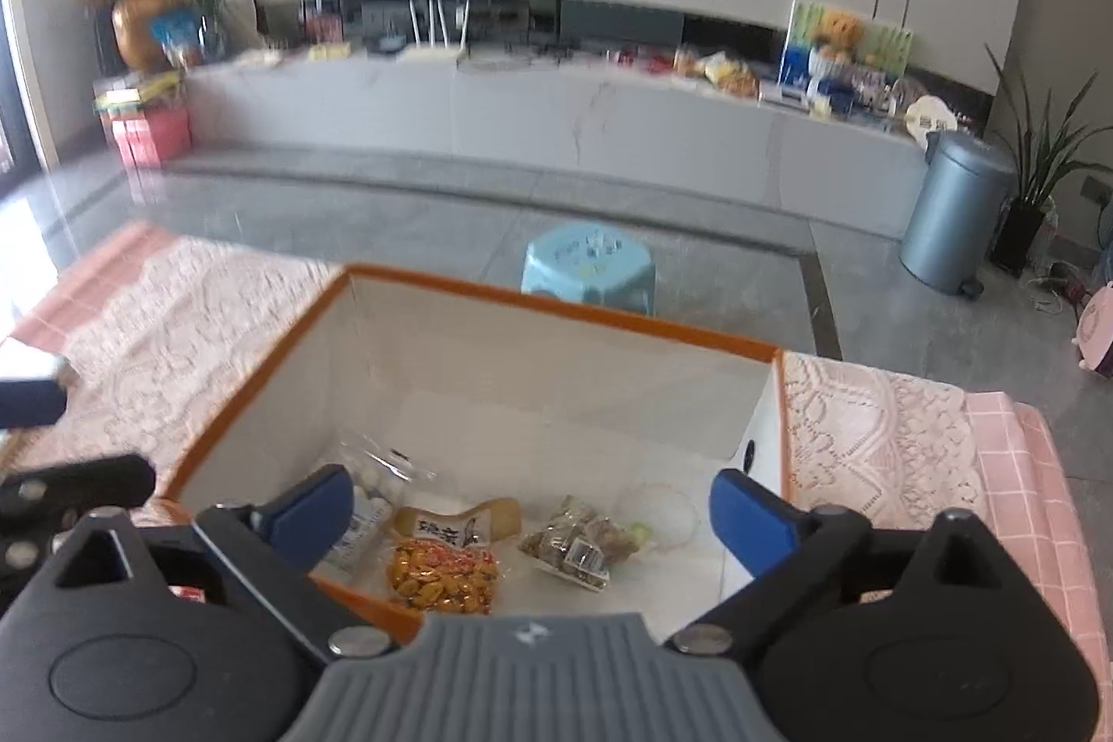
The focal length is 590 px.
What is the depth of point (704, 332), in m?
0.344
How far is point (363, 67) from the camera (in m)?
1.591
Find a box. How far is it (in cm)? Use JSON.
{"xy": [526, 399], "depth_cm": 41.9}
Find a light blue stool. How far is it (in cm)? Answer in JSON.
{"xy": [591, 264], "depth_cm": 106.2}
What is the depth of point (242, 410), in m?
0.300
